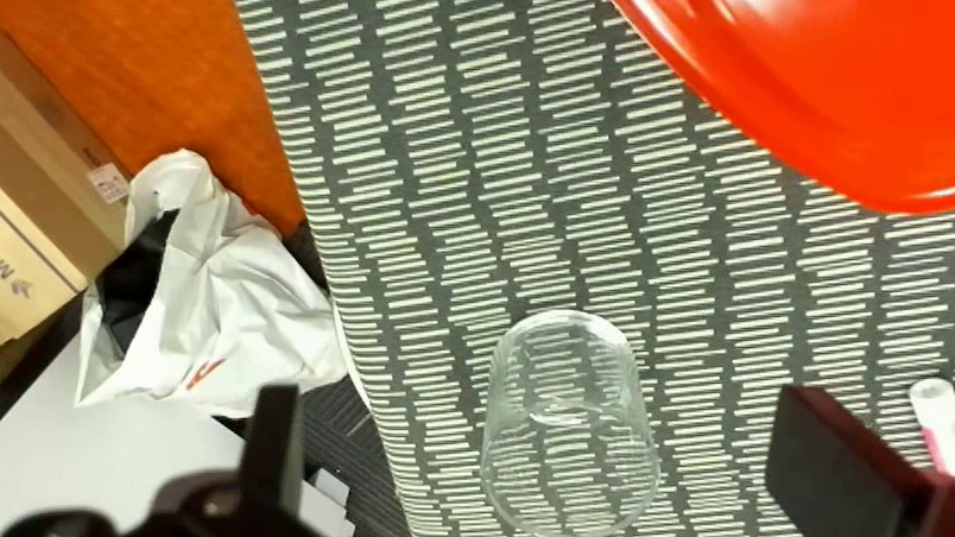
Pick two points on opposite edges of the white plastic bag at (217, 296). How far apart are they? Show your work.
Actual size ≈ 27.8 cm
Edge pixels: (208, 412), (226, 190)
Apparent size = √((226 - 208)² + (412 - 190)²) = 223 px
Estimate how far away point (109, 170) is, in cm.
105.6
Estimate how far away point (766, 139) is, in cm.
39.1
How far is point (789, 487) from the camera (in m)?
0.153
